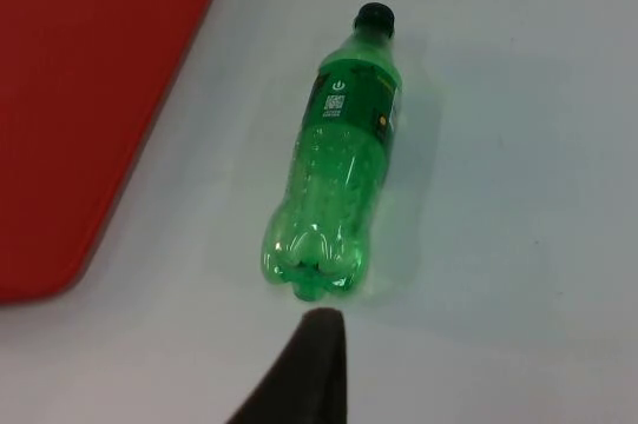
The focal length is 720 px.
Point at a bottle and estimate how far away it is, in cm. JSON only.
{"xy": [315, 246], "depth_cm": 40.9}
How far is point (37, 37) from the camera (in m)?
0.596
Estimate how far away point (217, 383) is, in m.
0.404
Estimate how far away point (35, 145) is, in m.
0.519
